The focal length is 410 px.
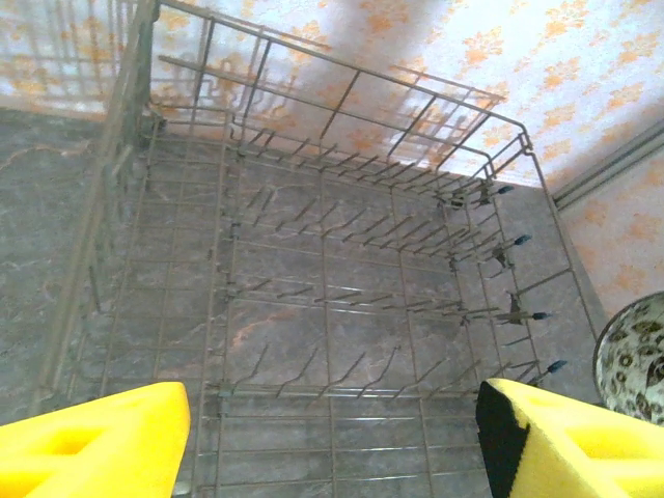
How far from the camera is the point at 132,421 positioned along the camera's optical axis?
0.072 m

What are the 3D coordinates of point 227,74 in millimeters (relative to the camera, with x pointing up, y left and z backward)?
(209, 118, -482)

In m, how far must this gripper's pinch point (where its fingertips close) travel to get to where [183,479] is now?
0.343

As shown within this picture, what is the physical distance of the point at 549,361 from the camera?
607mm

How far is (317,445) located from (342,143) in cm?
41.7

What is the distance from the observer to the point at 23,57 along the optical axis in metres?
0.426

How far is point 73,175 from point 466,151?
0.576m

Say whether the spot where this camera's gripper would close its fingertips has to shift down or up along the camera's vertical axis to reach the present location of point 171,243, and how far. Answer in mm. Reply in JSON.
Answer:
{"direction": "up", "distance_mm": 42}

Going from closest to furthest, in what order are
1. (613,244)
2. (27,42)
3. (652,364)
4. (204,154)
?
(652,364) < (27,42) < (204,154) < (613,244)

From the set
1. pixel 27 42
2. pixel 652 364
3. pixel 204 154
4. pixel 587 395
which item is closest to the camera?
pixel 652 364

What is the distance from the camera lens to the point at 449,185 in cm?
70.4

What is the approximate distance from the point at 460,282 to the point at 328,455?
0.318 meters

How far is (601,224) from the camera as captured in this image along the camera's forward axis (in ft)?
2.594

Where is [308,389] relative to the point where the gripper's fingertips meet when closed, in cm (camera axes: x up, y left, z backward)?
(-11.7, 2.1, -35.1)

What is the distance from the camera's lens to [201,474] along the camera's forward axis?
0.370 metres

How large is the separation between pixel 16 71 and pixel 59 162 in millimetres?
103

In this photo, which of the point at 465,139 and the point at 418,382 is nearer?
the point at 418,382

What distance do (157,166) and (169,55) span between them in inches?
5.05

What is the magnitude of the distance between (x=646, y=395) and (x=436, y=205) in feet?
1.359

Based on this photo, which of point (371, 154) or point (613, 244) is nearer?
point (371, 154)

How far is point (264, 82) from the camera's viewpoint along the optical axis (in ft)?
1.644

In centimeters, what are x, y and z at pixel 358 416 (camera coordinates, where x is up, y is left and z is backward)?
(-18.5, -3.5, -45.2)

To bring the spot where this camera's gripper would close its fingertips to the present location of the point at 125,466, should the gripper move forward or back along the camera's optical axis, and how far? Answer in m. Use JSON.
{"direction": "back", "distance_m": 0.025}

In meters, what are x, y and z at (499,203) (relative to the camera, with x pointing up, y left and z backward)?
(0.084, -0.315, -0.741)

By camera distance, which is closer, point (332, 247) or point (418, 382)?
point (418, 382)

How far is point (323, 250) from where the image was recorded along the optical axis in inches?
20.93

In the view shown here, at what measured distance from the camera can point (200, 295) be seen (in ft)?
1.463
